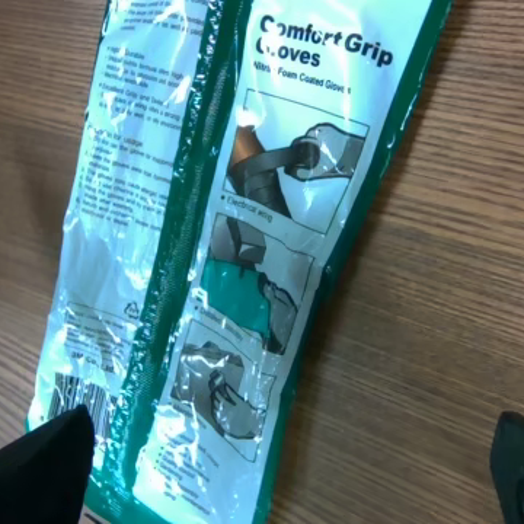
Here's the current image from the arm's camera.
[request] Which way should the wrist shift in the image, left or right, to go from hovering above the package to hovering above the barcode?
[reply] Left.
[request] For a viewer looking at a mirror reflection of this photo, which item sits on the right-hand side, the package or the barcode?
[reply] The barcode.
